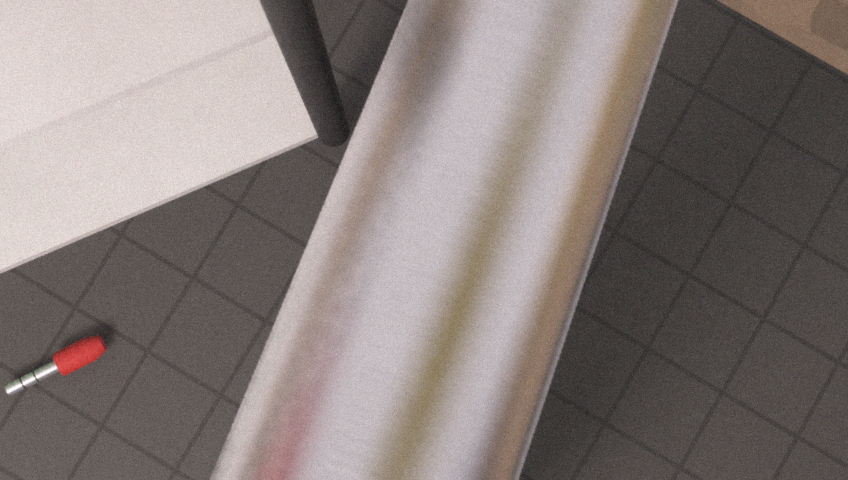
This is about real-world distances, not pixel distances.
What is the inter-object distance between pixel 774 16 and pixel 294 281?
4.188 feet

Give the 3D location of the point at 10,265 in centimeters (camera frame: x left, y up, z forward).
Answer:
(21.6, -1.3, 62.6)

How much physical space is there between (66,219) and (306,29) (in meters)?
0.254

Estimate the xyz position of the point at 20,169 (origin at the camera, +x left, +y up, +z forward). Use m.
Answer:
(0.213, 0.037, 0.631)

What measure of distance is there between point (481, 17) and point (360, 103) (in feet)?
1.184

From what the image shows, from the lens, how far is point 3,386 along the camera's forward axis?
2.058 ft

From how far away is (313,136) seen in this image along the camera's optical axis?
635 millimetres

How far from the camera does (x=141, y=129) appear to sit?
633 millimetres

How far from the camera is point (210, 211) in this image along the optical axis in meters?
0.638

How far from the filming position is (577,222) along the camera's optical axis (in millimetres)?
285

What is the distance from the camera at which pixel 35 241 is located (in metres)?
0.626

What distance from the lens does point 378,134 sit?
0.287 meters

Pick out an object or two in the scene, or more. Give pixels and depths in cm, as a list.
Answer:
- plug [62, 362]: 61.6 cm

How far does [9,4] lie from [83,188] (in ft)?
0.661

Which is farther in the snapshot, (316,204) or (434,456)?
(316,204)

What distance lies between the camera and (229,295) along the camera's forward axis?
2.076ft

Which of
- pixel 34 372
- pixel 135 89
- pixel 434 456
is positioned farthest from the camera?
pixel 34 372
